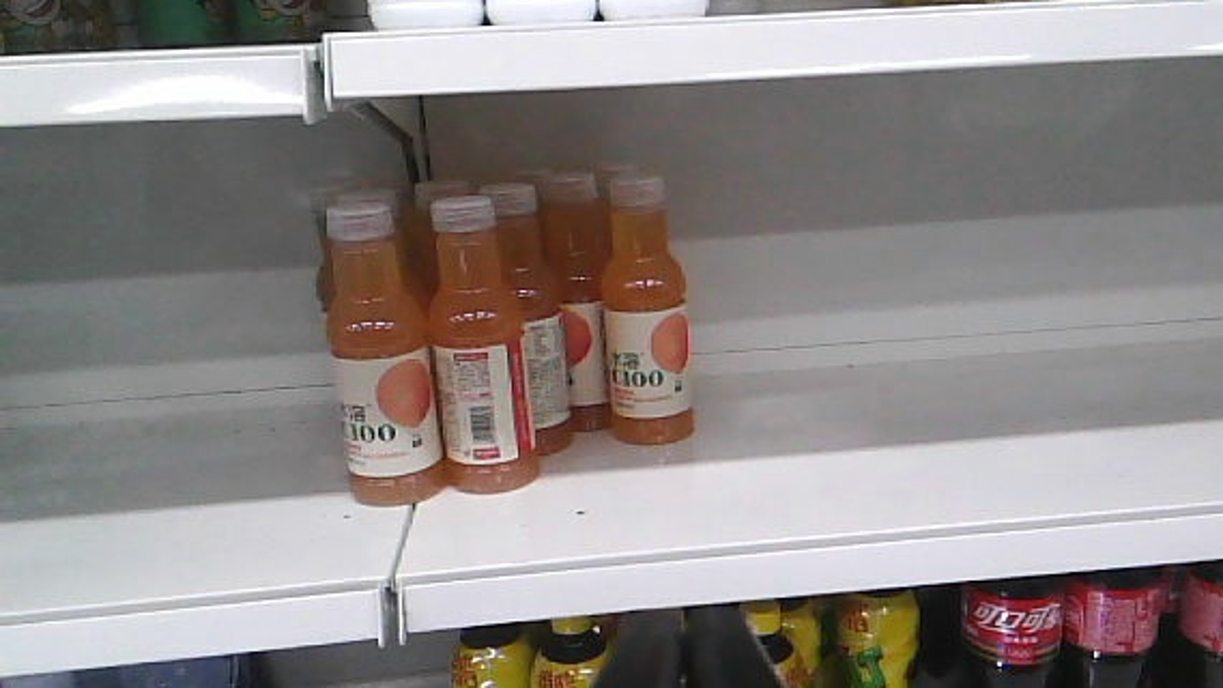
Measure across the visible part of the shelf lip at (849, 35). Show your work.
Actual size: about 3.0 cm
Edge pixels: (848, 11), (851, 73)
Size in the image = sqrt((851 - 848)^2 + (73 - 11)^2) = 62 px
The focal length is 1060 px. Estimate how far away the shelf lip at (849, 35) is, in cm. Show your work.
Depth = focal length * actual size / size in the image = 1060 * 3.0 / 62 = 51.3 cm
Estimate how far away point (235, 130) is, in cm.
85.2
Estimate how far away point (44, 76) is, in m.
0.503
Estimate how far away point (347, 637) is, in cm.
62.3
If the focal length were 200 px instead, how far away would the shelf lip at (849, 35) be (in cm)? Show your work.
Depth = focal length * actual size / size in the image = 200 * 3.0 / 62 = 9.7 cm
